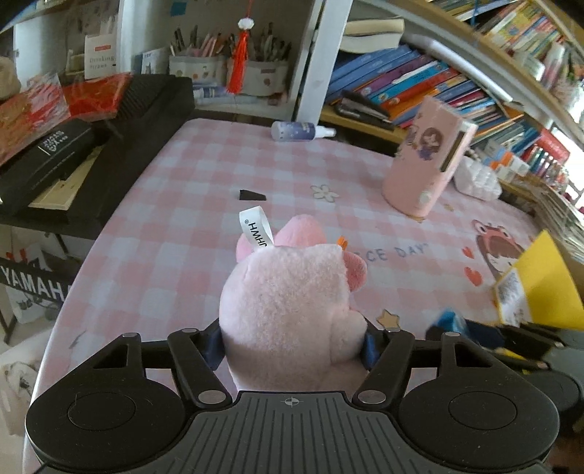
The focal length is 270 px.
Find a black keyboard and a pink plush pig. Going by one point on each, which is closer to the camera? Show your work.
Black keyboard: pixel (120, 145), depth ≈ 27.9 cm
Pink plush pig: pixel (292, 303), depth ≈ 10.5 cm
Depths: 10.5 < 27.9
Answer: pink plush pig
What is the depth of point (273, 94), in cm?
56.0
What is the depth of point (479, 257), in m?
0.34
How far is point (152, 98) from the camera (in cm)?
34.1
